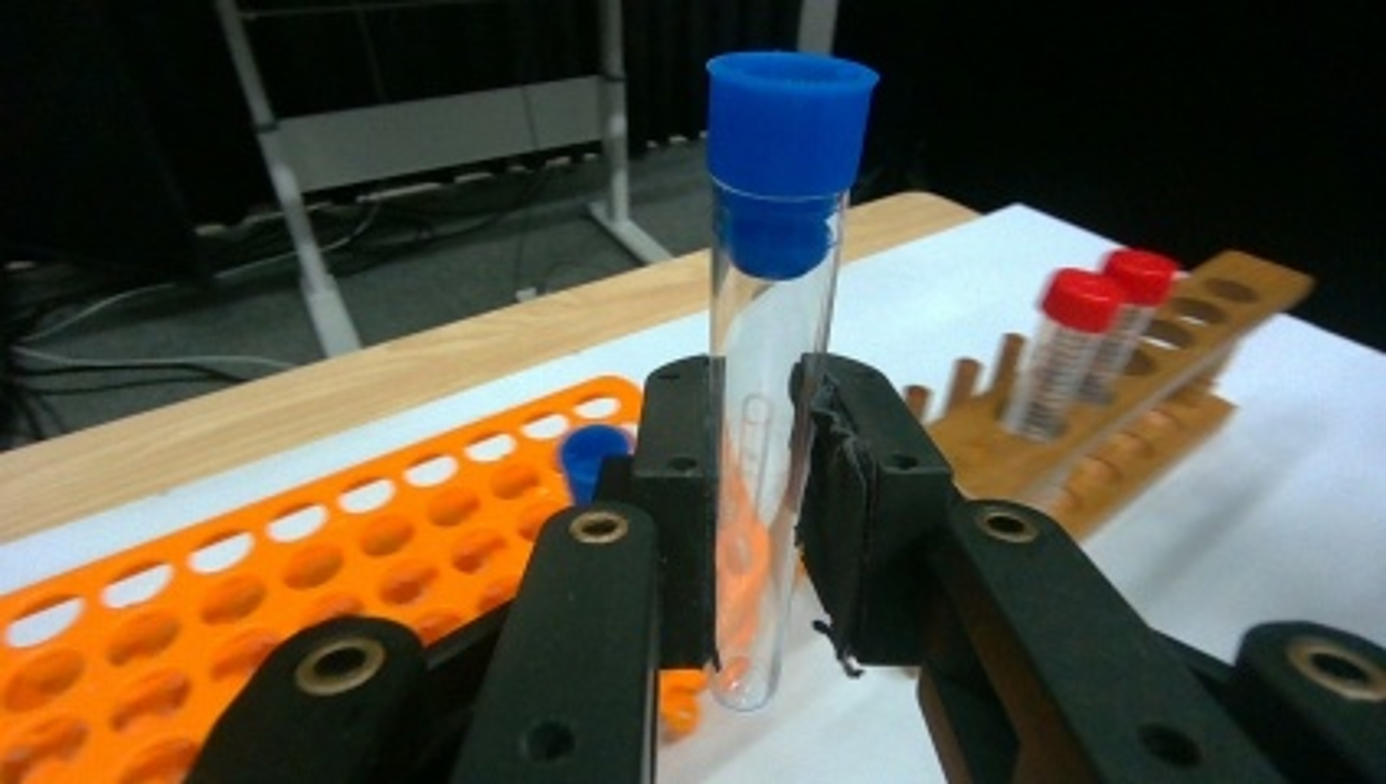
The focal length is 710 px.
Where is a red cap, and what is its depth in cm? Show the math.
Pixel: (1083, 298)
Edges: (1052, 288), (1112, 312)
Size in pixels = √((1112 − 1052)² + (312 − 288)²) = 65 px
Real size ≈ 1.7 cm
Distance = focal length × real size ÷ size in pixels = 710 × 1.7 ÷ 65 = 18.6 cm
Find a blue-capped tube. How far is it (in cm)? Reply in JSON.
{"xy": [792, 99], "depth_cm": 5.4}
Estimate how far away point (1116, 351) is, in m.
0.225
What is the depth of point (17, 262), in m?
1.599
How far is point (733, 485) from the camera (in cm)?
8.2
